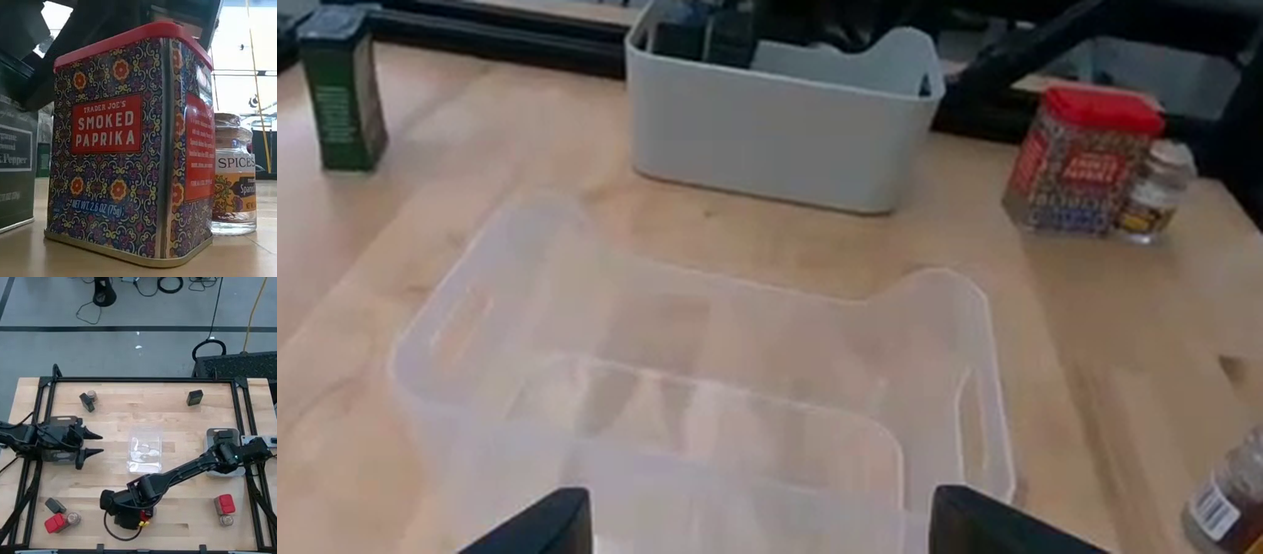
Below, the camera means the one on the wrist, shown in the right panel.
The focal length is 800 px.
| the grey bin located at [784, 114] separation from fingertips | 0.410 m |
